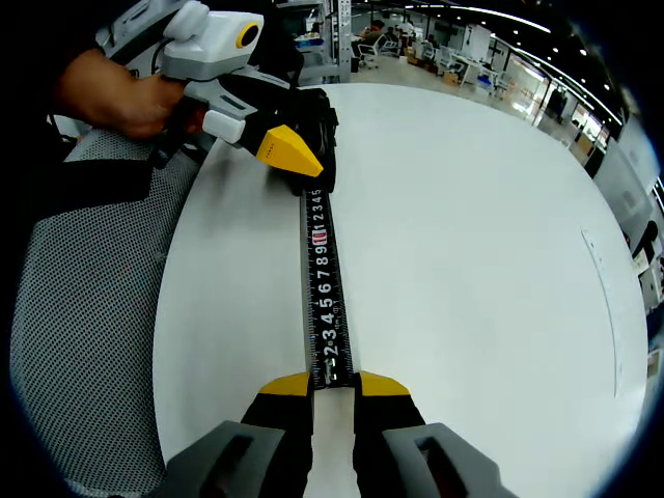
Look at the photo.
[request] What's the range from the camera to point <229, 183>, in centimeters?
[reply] 21.0
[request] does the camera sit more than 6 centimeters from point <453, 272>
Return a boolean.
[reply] true
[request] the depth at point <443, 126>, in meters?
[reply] 0.262
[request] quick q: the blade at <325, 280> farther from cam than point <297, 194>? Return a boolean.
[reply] false
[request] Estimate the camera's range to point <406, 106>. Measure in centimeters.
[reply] 29.5
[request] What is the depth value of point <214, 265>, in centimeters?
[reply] 16.4
